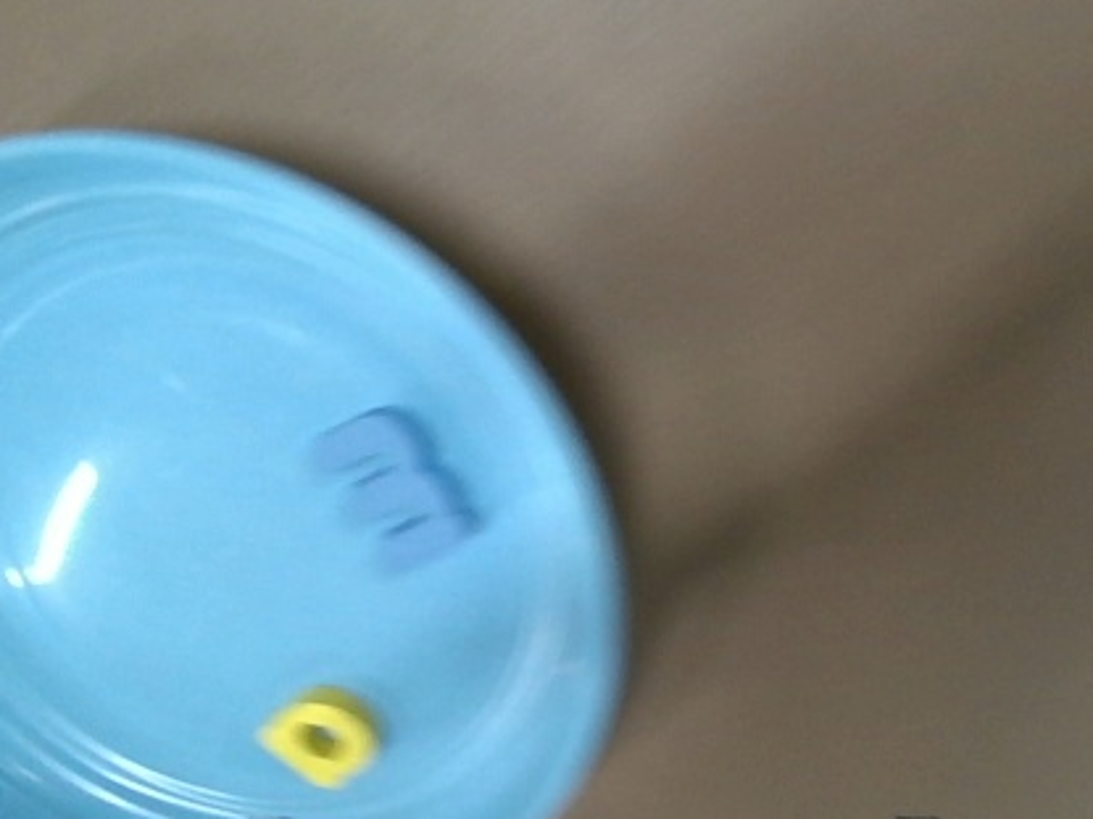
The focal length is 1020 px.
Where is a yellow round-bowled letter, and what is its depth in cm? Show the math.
Location: (322, 736)
Opposite edges: (293, 704), (360, 771)
Span in the image = √((360 - 293)² + (771 - 704)²) = 95 px
Actual span ≈ 2.4 cm
Distance from the camera = focal length · actual span / span in the image = 1020 · 2.4 / 95 = 25.8 cm
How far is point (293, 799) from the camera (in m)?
0.267
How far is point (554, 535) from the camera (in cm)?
22.4
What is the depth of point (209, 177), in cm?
19.6
